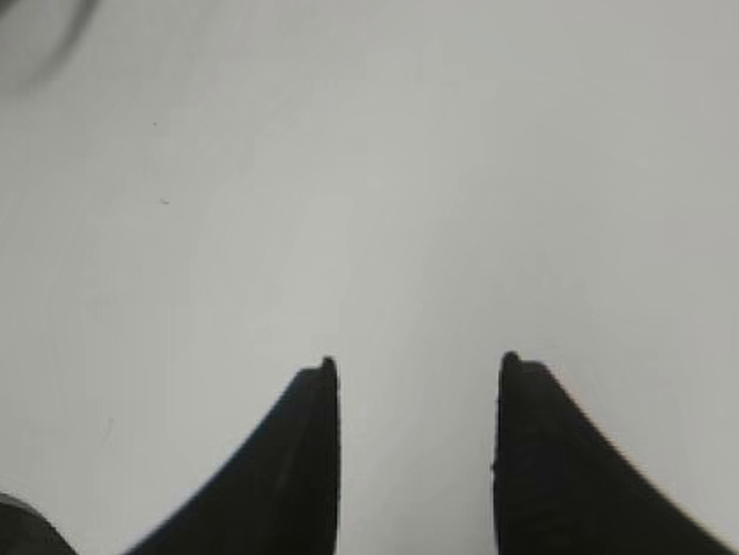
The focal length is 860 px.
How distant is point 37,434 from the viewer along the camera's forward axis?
35.0cm

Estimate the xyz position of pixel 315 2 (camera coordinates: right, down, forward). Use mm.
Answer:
(-31, -155, 484)

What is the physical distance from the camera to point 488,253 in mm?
396

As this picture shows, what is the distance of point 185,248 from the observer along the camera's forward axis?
39.6 centimetres

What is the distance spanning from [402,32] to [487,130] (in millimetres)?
82

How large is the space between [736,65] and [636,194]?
115mm

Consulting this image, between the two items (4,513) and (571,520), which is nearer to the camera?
(571,520)

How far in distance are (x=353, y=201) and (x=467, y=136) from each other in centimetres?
7.1

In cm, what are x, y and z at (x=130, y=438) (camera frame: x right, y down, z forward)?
(-9.3, 6.3, 34.9)

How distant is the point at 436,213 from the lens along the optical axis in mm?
408

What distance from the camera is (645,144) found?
432mm

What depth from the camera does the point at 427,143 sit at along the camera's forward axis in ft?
1.42

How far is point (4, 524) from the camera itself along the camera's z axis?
0.34 metres

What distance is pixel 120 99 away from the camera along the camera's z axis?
442mm

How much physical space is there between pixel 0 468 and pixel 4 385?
0.04 meters

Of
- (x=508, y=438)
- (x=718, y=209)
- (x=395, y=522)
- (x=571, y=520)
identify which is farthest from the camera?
(x=718, y=209)

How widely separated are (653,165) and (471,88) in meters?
0.10

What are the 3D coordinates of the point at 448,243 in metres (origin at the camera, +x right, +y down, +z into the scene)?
(0.037, -0.016, 0.399)

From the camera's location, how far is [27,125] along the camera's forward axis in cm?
43.2

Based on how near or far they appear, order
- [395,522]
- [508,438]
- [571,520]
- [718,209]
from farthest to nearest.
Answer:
[718,209], [395,522], [508,438], [571,520]

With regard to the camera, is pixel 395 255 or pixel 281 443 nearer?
pixel 281 443

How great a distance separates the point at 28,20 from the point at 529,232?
289 mm
